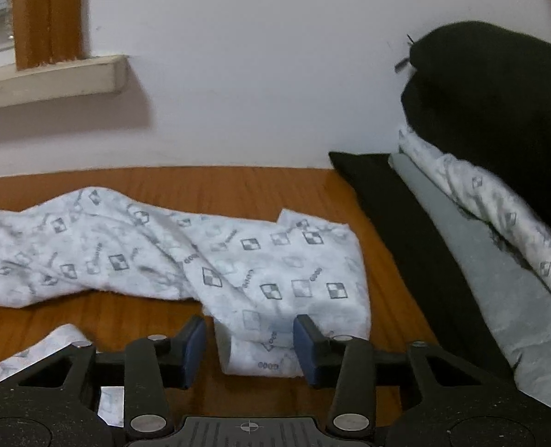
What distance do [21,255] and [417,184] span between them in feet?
1.009

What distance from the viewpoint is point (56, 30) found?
218 millimetres

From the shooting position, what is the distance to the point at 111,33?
241 mm

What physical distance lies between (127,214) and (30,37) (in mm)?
199

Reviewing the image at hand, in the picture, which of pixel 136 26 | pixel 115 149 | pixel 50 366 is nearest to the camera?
pixel 50 366

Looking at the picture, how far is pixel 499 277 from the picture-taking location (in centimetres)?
19.6

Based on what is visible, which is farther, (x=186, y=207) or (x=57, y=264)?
(x=186, y=207)

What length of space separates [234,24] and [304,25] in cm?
6.0

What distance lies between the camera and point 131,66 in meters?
0.262

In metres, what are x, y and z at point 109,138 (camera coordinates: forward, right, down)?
(0.295, -0.154, -0.081)

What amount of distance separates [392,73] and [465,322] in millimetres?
243

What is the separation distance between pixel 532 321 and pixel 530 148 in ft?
0.347

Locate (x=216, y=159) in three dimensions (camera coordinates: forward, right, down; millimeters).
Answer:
(328, -56, -62)

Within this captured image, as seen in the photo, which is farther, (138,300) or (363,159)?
(363,159)

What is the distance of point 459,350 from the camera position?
16.8 cm

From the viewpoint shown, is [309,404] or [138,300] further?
[138,300]

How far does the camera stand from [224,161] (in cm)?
33.1

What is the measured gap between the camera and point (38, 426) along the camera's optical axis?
4.4 centimetres

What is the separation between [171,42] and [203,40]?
0.027 metres

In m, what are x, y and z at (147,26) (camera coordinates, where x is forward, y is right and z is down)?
(0.245, -0.103, -0.167)

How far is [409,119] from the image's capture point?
13.05 inches

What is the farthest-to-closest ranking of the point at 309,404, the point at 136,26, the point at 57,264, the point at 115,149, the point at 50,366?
the point at 115,149 > the point at 136,26 > the point at 57,264 > the point at 309,404 > the point at 50,366

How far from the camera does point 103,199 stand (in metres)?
0.201
